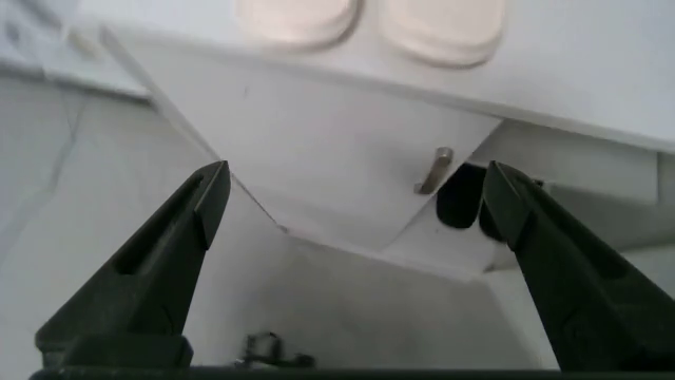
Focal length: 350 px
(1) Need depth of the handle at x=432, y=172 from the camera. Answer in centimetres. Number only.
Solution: 29.6
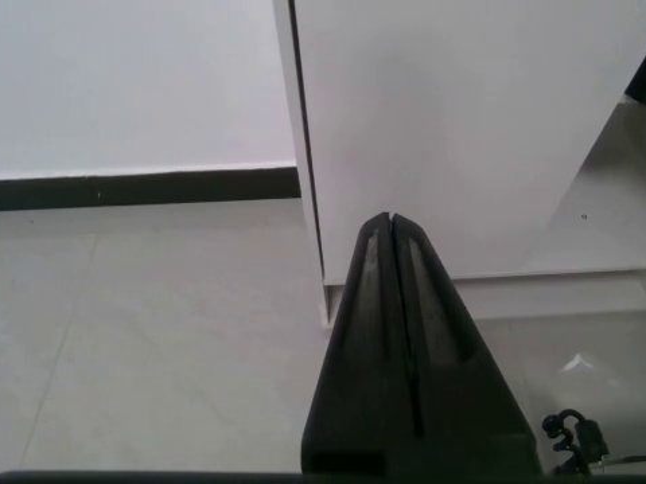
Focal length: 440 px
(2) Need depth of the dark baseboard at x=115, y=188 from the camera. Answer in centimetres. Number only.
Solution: 81.6
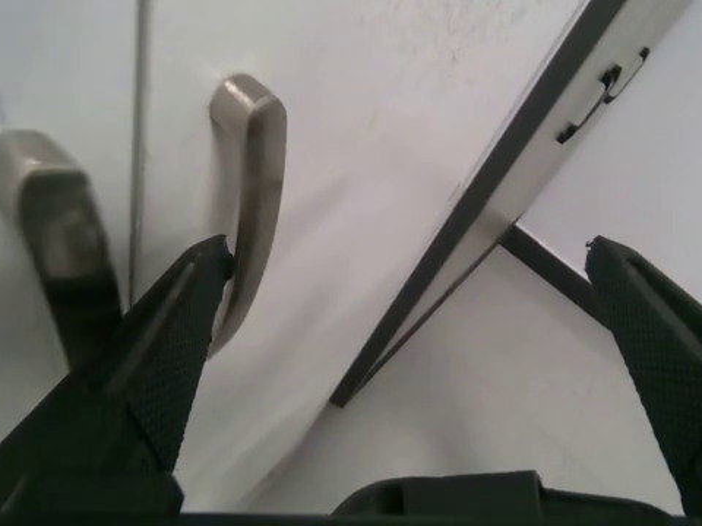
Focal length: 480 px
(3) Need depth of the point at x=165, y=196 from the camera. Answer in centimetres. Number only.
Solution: 14.8
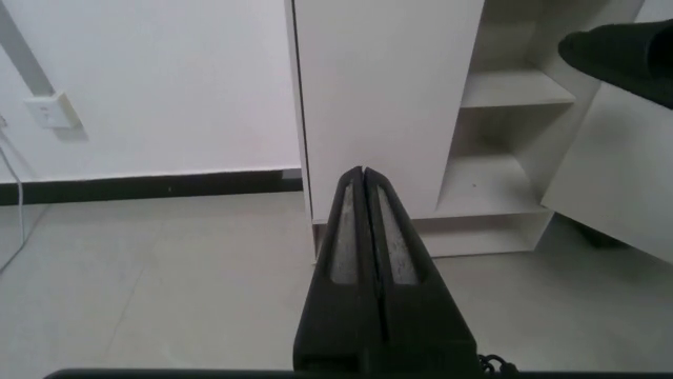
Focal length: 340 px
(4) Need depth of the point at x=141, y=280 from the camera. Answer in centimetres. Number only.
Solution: 81.0
